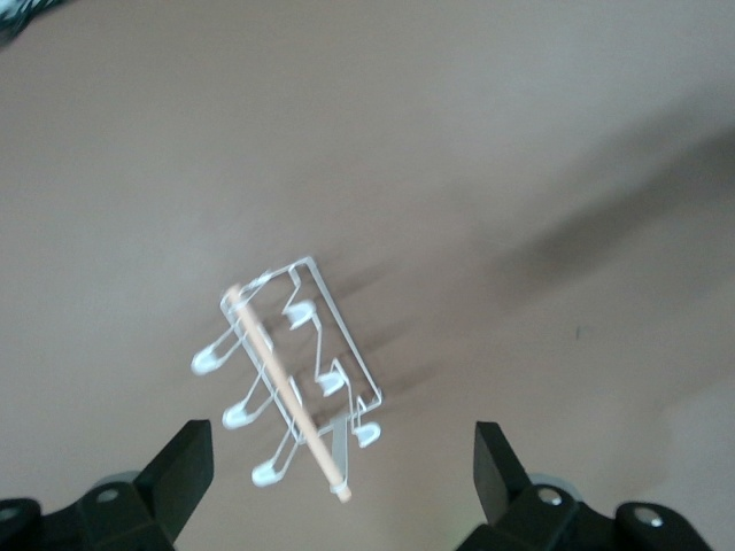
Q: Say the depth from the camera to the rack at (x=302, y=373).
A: About 24.4 inches from the camera.
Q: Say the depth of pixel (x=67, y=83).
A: About 21.6 inches from the camera.
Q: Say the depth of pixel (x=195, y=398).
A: About 24.2 inches from the camera.
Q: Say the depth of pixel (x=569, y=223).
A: About 24.2 inches from the camera.
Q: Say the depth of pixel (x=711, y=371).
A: About 26.0 inches from the camera.
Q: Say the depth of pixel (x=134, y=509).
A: About 3.9 inches from the camera.
